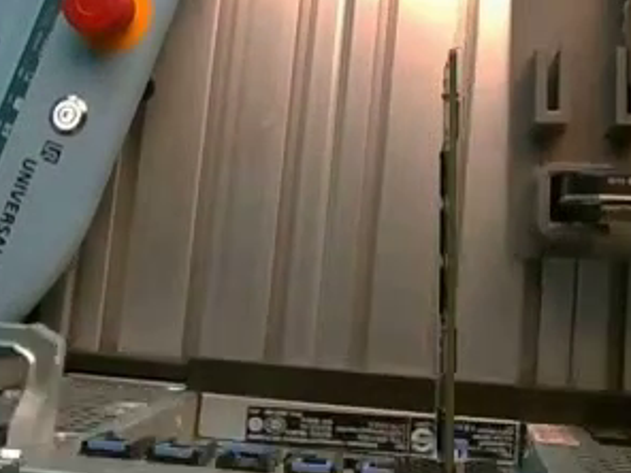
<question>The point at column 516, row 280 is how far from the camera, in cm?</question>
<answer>39.0 centimeters.</answer>
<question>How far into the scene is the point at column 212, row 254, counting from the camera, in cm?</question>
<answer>41.2 centimeters.</answer>
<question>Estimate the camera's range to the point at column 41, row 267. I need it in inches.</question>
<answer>15.2 inches.</answer>
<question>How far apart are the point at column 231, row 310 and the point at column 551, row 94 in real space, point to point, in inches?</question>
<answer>7.1 inches.</answer>
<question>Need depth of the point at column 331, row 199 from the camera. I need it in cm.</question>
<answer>40.5 centimeters.</answer>
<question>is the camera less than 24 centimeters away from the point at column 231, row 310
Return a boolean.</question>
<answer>False</answer>
